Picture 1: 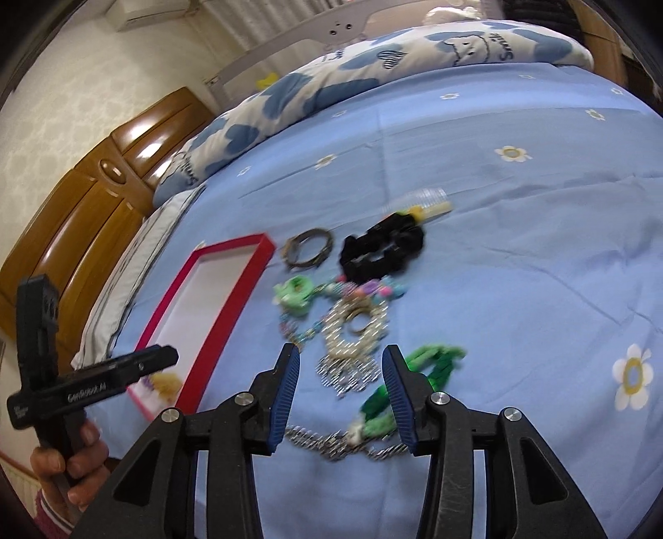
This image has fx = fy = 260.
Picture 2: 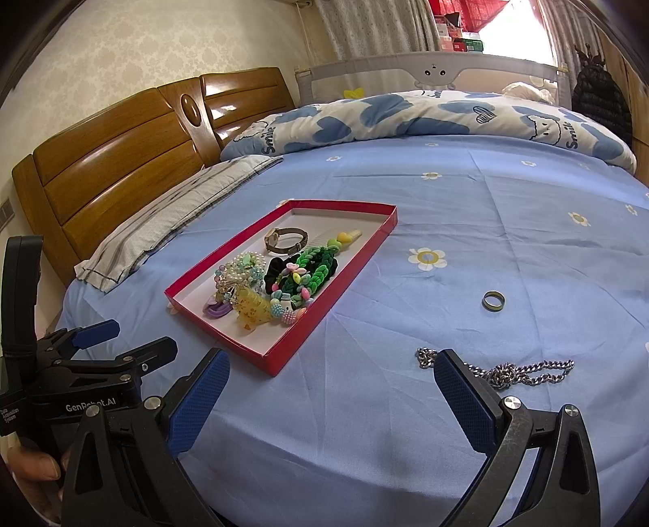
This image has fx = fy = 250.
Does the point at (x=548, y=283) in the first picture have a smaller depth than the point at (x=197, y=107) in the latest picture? Yes
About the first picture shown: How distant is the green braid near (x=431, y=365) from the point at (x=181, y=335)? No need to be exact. 14 inches
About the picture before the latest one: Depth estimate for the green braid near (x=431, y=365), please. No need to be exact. 6 inches
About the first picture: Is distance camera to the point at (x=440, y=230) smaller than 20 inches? Yes
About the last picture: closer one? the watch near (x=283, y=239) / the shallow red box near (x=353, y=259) The shallow red box
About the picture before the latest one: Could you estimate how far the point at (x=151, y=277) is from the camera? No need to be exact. 23 inches
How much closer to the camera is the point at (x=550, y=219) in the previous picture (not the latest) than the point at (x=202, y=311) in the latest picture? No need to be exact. 4 inches
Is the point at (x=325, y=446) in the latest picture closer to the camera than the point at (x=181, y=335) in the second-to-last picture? Yes
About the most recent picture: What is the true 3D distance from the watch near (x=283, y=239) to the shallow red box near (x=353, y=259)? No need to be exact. 7 inches
